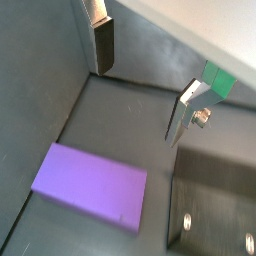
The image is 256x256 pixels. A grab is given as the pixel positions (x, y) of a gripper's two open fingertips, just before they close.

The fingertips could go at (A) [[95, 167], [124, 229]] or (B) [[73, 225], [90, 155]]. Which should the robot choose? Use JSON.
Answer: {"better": "B", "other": "too_narrow"}

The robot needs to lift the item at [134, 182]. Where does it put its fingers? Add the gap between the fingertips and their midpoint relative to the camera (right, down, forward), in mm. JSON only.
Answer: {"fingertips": [[69, 226], [94, 153]], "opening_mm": 89, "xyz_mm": [-64, 66, 238]}

